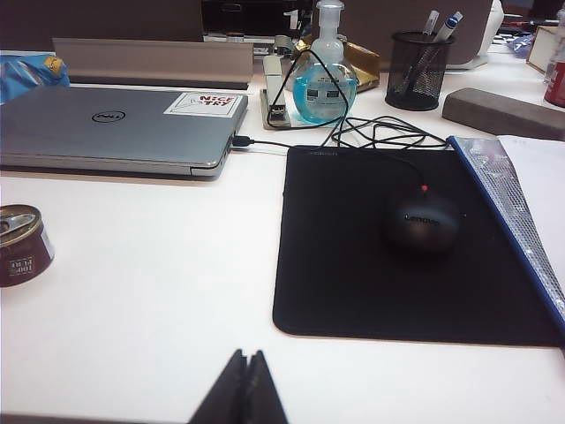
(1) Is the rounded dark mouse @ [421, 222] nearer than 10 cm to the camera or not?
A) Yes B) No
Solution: B) No
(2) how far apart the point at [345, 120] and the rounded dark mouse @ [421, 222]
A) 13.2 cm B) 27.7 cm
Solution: B) 27.7 cm
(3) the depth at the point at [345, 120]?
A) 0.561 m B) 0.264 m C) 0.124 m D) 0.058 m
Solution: A) 0.561 m
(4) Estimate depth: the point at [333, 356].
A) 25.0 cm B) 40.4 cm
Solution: A) 25.0 cm
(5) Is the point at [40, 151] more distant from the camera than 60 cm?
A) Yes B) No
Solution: B) No
